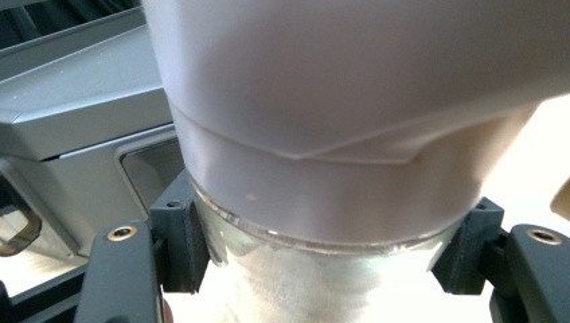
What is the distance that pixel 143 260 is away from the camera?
0.061 metres

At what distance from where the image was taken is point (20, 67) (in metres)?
0.247

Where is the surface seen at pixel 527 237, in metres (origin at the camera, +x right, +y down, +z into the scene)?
(0.055, 0.017, 0.066)

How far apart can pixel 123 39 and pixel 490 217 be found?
0.367 meters

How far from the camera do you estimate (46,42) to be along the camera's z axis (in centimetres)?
26.6

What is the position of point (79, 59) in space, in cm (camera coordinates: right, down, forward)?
(-18.9, -9.4, 26.7)

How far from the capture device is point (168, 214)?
7.3 cm

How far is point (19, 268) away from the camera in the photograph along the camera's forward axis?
0.221m

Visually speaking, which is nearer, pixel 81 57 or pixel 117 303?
pixel 117 303

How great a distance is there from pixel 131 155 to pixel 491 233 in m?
0.164

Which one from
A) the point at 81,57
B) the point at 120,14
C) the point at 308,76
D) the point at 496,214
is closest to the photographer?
the point at 308,76

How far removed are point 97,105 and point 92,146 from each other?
0.024 m

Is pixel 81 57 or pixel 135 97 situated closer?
pixel 135 97

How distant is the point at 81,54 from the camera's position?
0.281 meters

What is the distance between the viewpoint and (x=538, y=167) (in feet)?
0.970

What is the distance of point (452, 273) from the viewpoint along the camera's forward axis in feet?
0.255

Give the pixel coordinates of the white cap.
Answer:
(350, 101)
